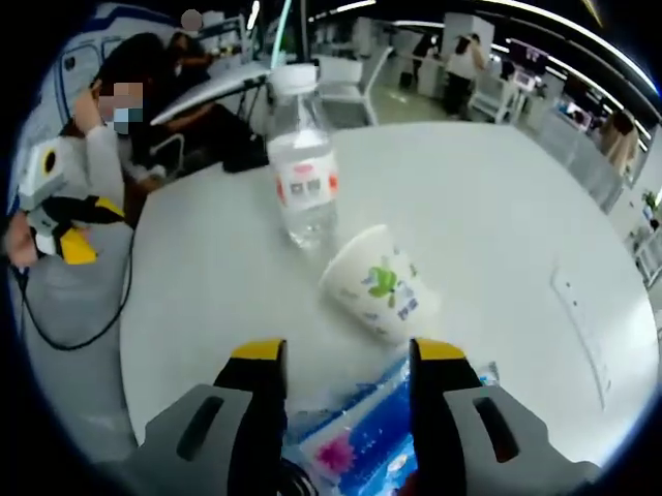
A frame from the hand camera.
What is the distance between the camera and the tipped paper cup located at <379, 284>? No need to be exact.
15 cm
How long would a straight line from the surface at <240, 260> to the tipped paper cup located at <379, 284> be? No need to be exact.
16 cm
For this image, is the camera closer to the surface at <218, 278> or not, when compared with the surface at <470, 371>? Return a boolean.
False
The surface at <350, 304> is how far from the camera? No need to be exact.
16 cm
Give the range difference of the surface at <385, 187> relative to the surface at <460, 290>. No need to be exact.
10 cm
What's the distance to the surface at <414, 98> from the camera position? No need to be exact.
291 cm
